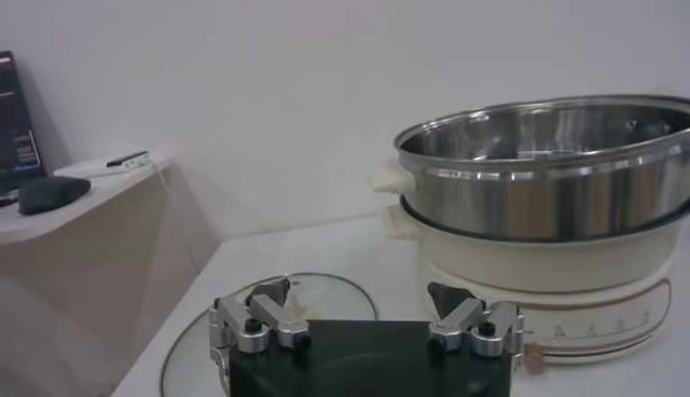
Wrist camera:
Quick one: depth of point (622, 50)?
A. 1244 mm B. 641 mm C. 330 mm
B

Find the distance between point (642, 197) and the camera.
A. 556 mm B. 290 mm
B

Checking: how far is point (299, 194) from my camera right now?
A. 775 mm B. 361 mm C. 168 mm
A

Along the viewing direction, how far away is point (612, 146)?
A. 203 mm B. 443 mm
B

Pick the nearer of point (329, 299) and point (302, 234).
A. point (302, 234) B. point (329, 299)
B

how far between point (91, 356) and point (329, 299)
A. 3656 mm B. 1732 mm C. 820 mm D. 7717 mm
C

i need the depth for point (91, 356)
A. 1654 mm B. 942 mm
B

